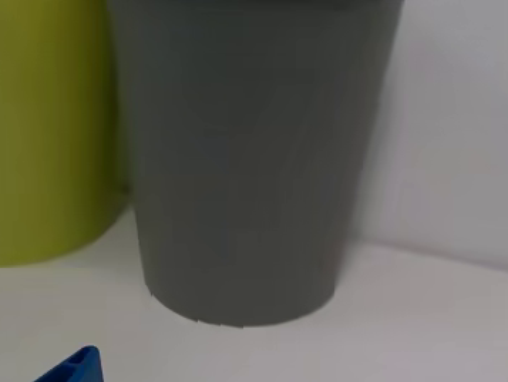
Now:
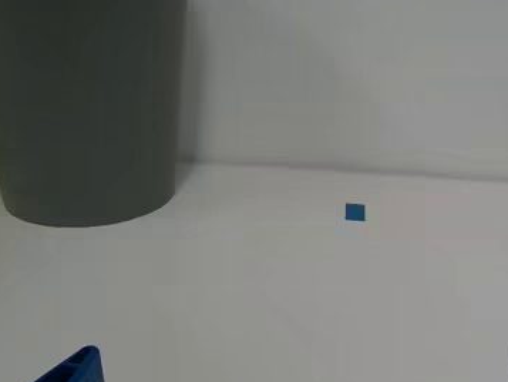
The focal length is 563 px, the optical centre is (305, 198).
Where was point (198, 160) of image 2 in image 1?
[362, 238]
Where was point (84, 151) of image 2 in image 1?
[248, 242]
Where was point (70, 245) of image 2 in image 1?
[216, 354]
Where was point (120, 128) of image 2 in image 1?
[294, 219]
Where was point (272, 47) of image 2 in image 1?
[477, 121]
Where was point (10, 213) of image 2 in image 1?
[152, 291]
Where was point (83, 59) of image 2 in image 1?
[266, 135]
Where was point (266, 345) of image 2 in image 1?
out of view
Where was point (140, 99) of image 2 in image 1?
[323, 185]
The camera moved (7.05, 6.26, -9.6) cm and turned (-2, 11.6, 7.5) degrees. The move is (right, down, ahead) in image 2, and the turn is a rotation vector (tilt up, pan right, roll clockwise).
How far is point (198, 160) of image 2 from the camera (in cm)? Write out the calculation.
Same point in image 1: (362, 238)
Lens distortion: small
Corrected for the turn = (362, 238) rotated by (2, -11.6, -7.5) degrees = (251, 218)
Disparity in y = 218 - 160 = 58 px
Pixels from centre = 218 - 198 = 20 px
Depth = (focal length × move down - pixels from centre × move ahead) / disparity = (563 × 6.26 - 20 × (-9.6)) / 58 = (3524.38 - (-192)) / 58 = 3716.38 / 58 = 64.1 cm
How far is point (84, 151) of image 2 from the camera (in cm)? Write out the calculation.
Same point in image 1: (248, 242)
Lens distortion: small
Corrected for the turn = (248, 242) rotated by (2, -11.6, -7.5) degrees = (135, 239)
Disparity in y = 239 - 151 = 88 px
Pixels from centre = 239 - 198 = 41 px
Depth = (focal length × move down - pixels from centre × move ahead) / disparity = (563 × 6.26 - 41 × (-9.6)) / 88 = (3524.38 - (-393.6)) / 88 = 3917.98 / 88 = 44.5 cm
